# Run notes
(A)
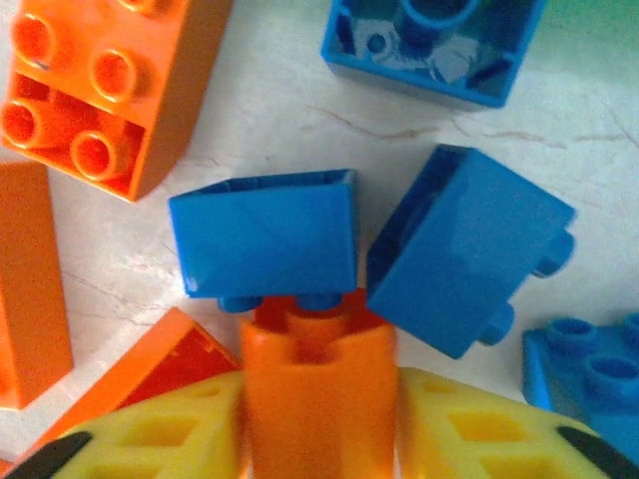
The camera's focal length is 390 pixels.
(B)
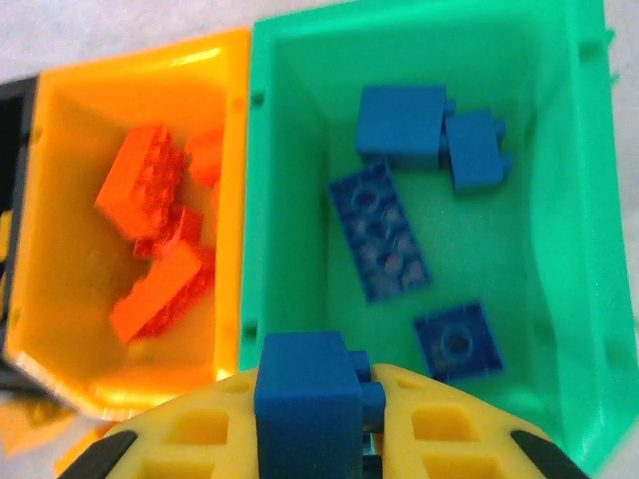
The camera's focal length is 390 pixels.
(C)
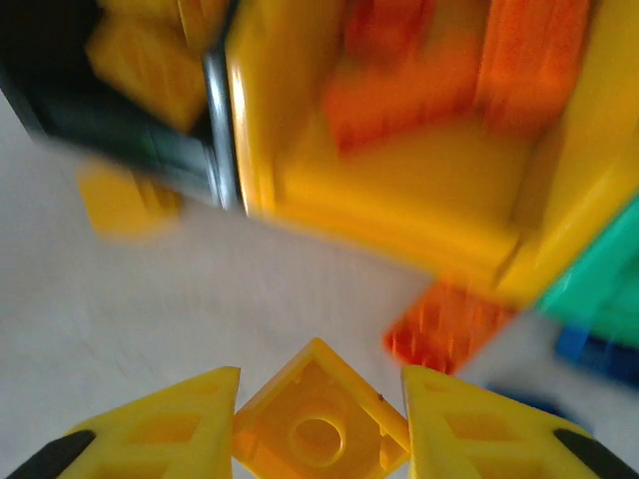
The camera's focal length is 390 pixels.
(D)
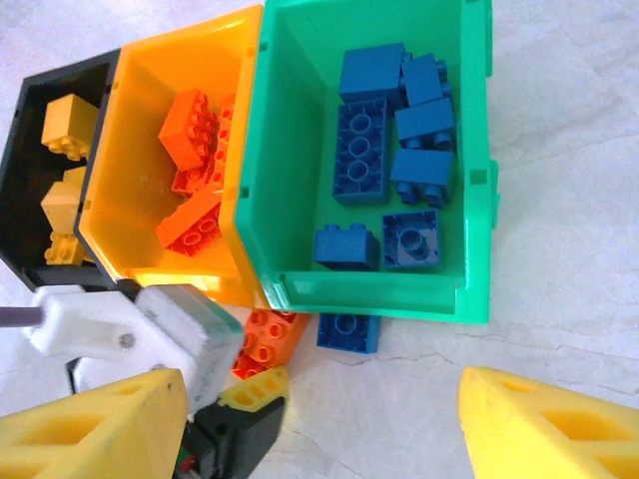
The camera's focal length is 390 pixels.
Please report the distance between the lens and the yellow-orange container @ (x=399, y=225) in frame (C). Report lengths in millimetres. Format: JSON {"estimate_mm": 145}
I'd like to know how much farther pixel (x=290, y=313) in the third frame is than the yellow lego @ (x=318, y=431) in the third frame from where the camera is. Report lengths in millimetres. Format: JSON {"estimate_mm": 106}
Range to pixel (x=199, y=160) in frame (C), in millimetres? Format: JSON {"estimate_mm": 163}
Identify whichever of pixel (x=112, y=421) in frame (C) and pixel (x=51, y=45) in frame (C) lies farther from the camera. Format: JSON {"estimate": "pixel (x=51, y=45) in frame (C)"}
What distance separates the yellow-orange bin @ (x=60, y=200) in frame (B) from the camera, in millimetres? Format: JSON {"estimate_mm": 196}
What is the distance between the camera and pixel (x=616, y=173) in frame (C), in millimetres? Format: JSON {"estimate_mm": 101}
